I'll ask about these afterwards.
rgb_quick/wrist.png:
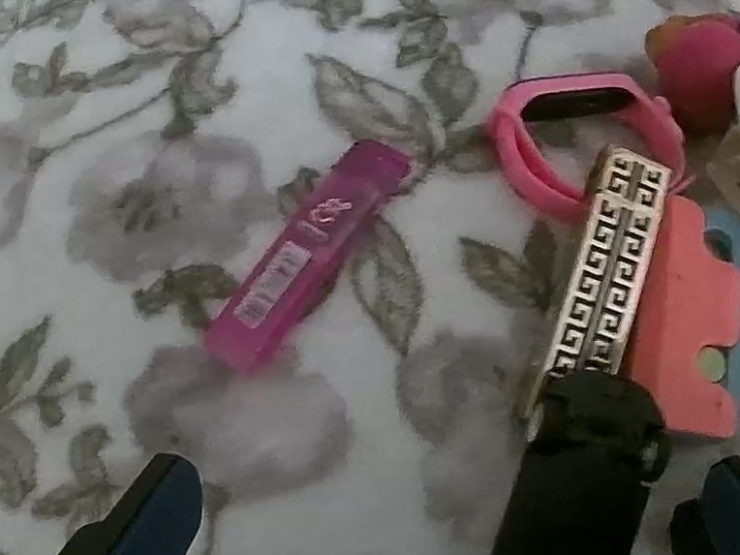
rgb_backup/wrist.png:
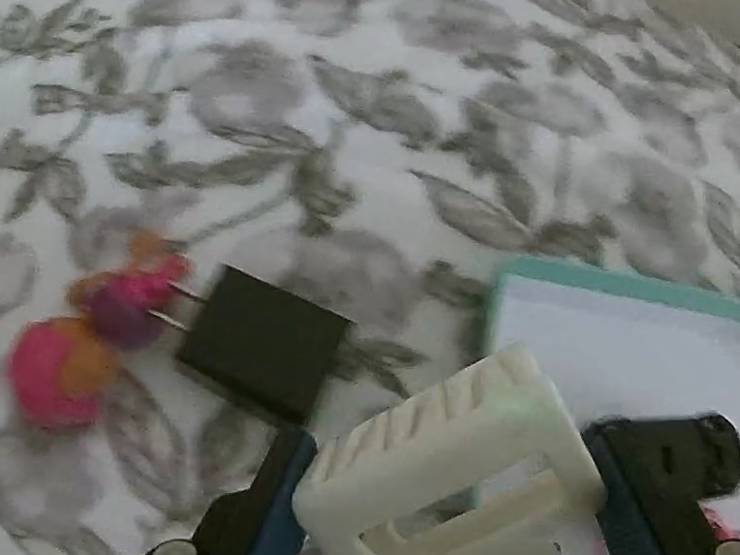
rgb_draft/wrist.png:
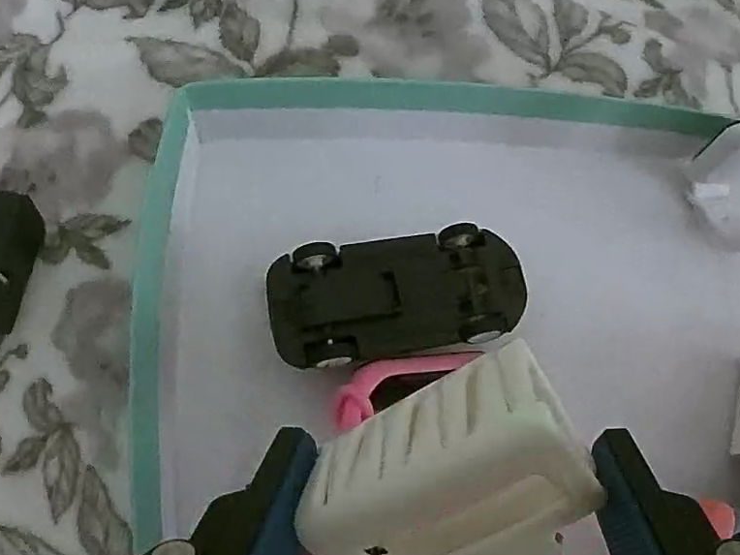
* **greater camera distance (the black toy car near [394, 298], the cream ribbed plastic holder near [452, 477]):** the black toy car
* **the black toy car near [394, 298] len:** 7.5 centimeters
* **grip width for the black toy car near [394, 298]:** 3.4 centimeters
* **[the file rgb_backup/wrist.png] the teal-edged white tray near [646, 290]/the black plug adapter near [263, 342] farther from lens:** the teal-edged white tray
